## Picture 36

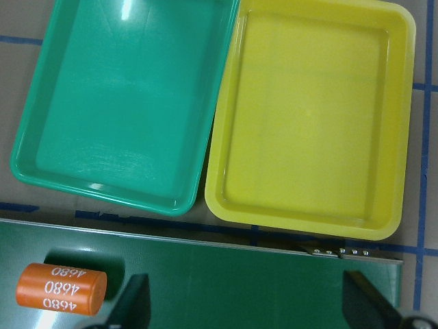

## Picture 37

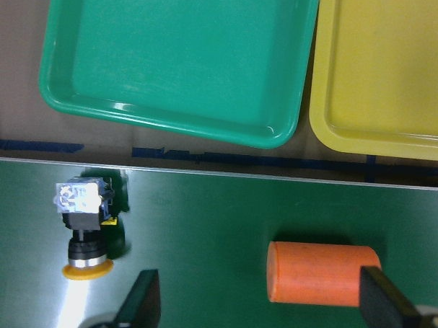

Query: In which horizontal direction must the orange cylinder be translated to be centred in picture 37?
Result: Left
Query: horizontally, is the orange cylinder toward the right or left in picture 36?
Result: Left
